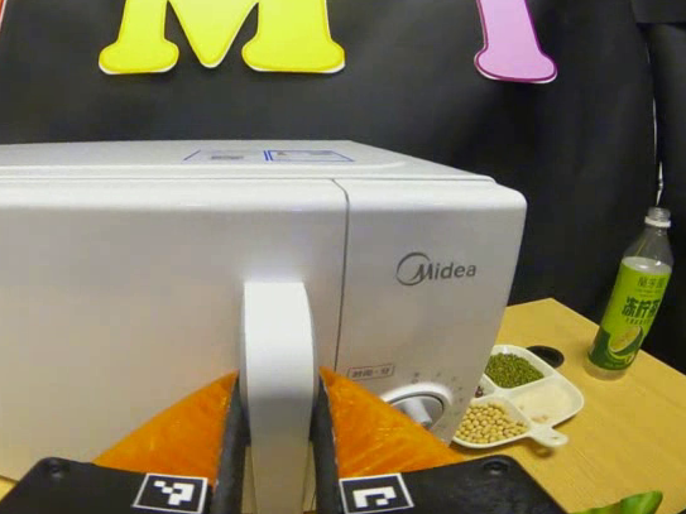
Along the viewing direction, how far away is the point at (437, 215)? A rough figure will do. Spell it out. Fourteen centimetres
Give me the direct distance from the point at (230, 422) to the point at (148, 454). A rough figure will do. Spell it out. Three centimetres
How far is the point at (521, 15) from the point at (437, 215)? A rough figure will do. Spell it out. Sixty-eight centimetres
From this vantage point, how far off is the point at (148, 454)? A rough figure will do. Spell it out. Nine centimetres
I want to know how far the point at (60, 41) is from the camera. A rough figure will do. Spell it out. Thirty-nine centimetres
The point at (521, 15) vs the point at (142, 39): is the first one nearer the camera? No
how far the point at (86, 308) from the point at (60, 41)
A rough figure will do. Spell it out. Fifty-five centimetres
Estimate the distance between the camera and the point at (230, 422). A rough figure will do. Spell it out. Twelve centimetres
